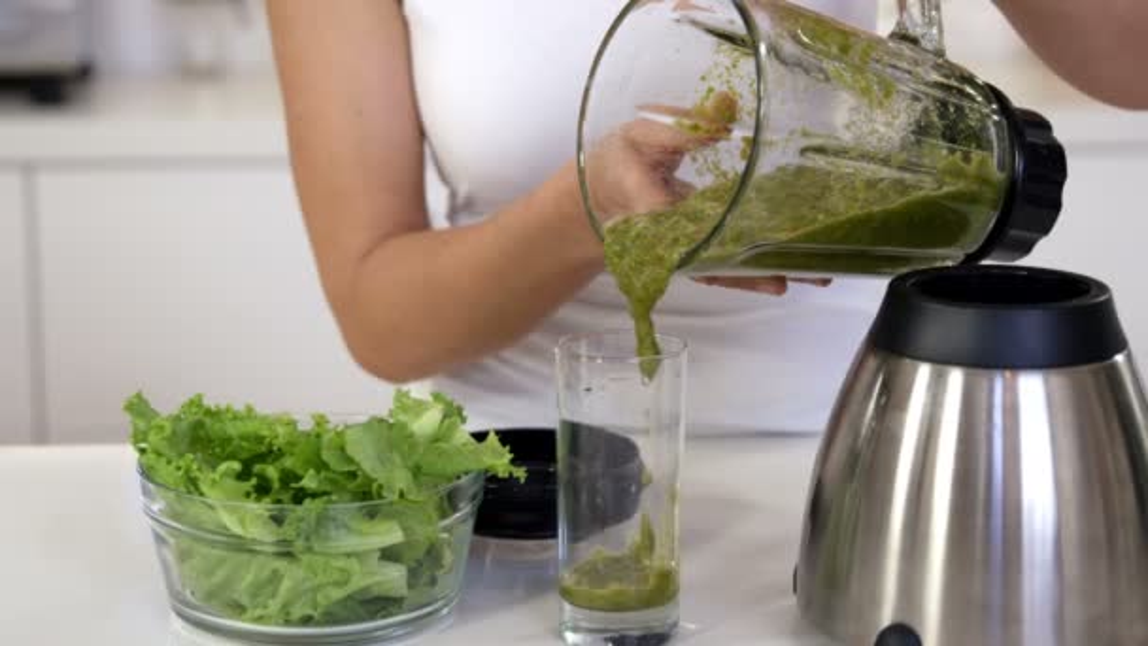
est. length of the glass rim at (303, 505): 0.17 m
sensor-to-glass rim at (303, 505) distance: 1.25 m
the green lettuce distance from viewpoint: 1.26 m
